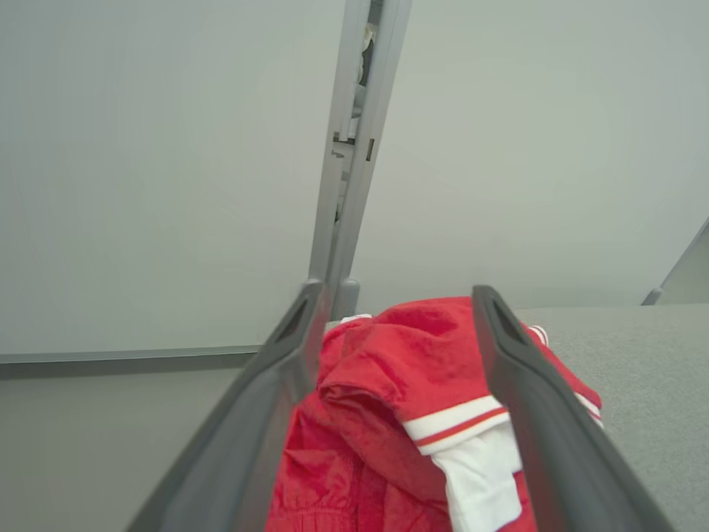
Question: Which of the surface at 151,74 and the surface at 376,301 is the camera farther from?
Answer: the surface at 376,301

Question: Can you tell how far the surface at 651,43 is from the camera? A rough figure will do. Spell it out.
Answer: five hundred ten millimetres

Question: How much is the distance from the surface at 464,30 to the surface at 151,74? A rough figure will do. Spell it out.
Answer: three hundred ninety millimetres

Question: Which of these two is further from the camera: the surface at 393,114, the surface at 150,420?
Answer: the surface at 150,420

